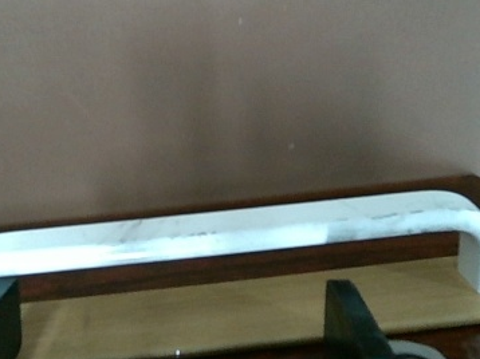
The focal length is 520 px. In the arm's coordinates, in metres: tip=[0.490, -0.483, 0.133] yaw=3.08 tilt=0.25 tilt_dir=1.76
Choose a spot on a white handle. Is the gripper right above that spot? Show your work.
White handle: pixel (220, 233)
Spot straight below the gripper: (172, 309)
Error right in the picture ≈ 0.014 m
Error up in the picture ≈ 0.035 m
Picture right, in the arm's axes = (cos(yaw), sin(yaw)) = (cos(3.08), sin(3.08)) = (-0.998, 0.062)
Picture up, in the arm's axes = (-sin(yaw), cos(yaw)) = (-0.062, -0.998)
Move = error right × picture right + error up × picture up = 0.014 × (-0.998, 0.062) + 0.035 × (-0.062, -0.998) = (-0.016, -0.034) m
New position = tip + move = (0.490, -0.483) + (-0.016, -0.034) = (0.474, -0.517) m
Distance to move = √((-0.016)² + (-0.034)²) = 0.038 m
Lined up (within 0.02 m)? 0.038 ≥ 0.02, so no
